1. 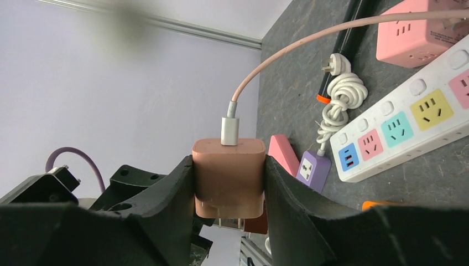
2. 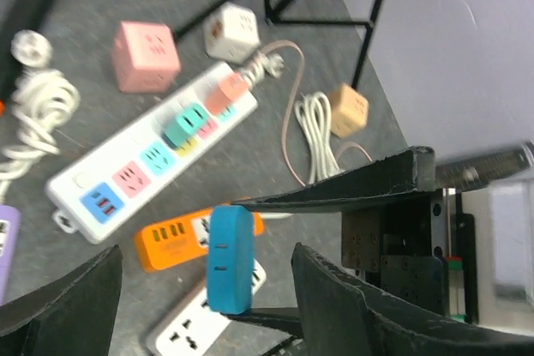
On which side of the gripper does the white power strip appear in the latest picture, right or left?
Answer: left
